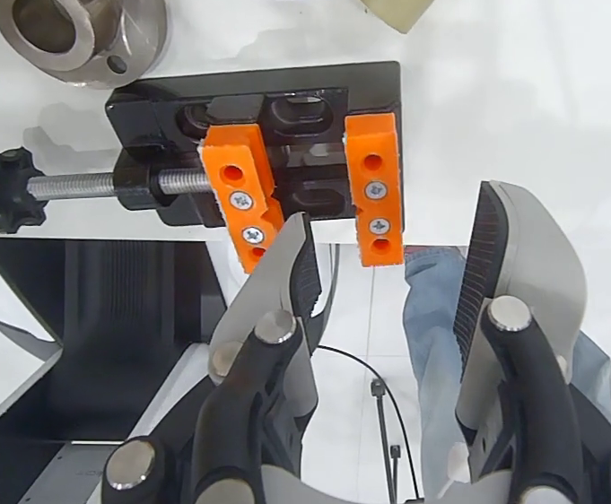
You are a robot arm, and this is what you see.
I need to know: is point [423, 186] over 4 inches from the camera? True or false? true
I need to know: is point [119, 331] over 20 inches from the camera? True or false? true
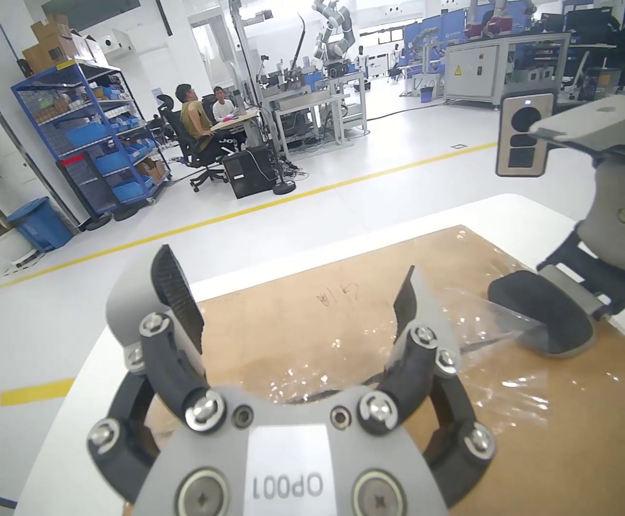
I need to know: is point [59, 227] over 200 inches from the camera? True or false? false
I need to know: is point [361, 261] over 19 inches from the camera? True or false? false
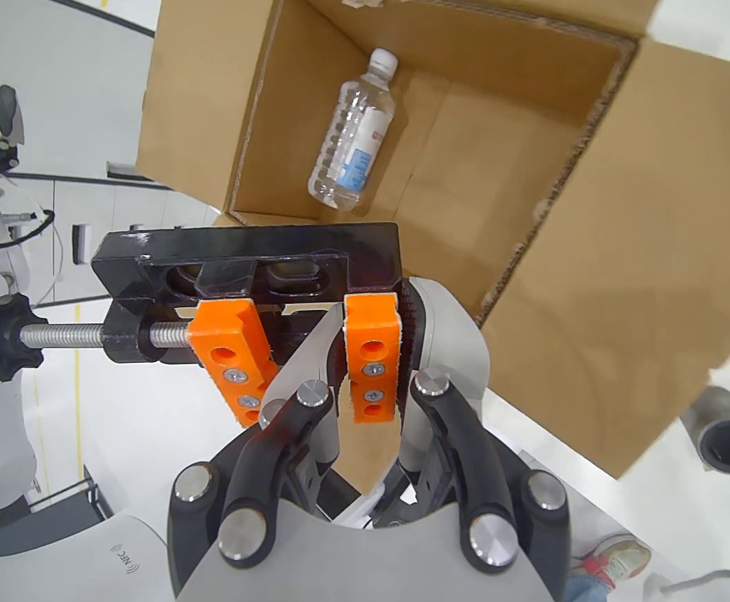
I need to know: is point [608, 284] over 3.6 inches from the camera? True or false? true
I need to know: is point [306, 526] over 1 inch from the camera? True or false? true
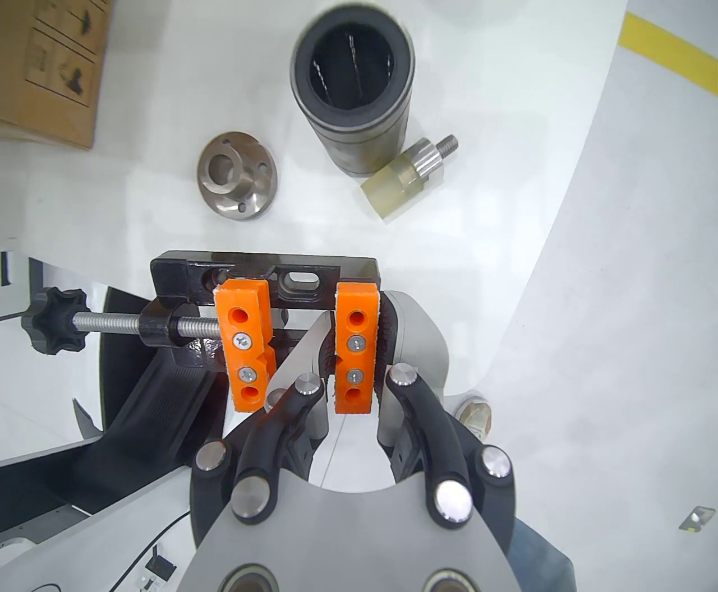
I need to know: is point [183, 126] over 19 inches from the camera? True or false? false
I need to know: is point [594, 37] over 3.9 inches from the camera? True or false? true
